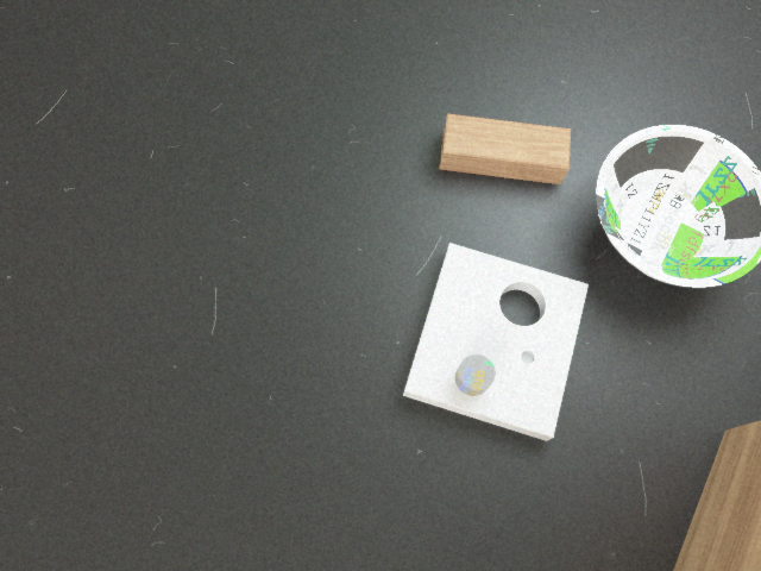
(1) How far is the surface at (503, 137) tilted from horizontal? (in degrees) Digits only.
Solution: 0
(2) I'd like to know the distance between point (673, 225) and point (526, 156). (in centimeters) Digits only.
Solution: 8.1
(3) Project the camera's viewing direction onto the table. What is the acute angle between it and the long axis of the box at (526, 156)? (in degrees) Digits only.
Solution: 87
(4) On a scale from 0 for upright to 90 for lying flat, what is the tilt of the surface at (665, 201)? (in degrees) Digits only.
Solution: 90
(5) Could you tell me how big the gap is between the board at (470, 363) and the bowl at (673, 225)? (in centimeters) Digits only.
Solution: 2.0
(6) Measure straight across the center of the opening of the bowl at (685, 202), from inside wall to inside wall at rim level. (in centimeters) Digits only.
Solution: 7.6
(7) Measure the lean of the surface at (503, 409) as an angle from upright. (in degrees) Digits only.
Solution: 90
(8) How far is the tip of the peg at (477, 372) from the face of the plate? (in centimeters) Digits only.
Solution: 1.3
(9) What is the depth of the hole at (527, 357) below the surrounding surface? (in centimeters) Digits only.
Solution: 0.3
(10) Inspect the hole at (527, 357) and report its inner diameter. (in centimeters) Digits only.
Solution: 0.6
